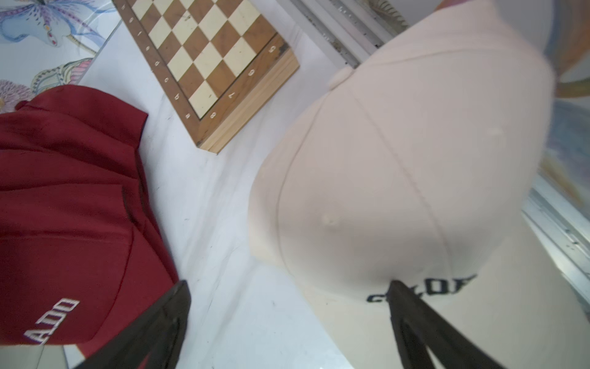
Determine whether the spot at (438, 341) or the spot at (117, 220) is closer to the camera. spot at (438, 341)
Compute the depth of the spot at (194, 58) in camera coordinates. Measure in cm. 20.6
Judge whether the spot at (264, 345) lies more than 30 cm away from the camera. no
